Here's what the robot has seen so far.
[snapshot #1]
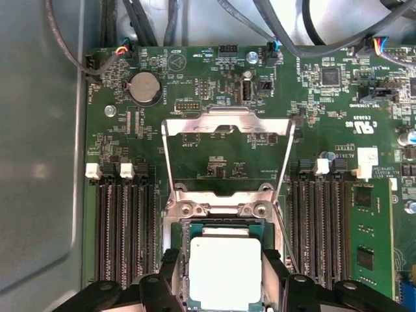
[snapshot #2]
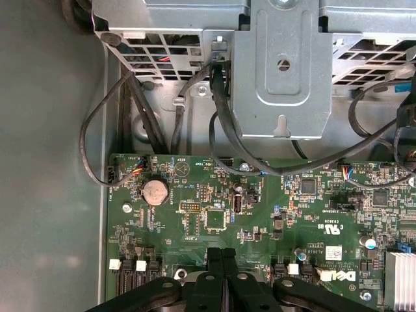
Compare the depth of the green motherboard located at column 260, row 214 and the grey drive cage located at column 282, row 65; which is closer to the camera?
The nearer one is the grey drive cage.
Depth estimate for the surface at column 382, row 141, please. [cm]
Somewhere near 20.1 cm.
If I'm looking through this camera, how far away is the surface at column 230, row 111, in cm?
Approximately 13.5 cm.
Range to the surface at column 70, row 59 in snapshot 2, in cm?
Somewhere near 15.6 cm.
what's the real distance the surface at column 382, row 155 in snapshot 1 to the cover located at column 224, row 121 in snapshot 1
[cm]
10.5 cm or so.
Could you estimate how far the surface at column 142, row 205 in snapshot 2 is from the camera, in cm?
The depth is 21.1 cm.
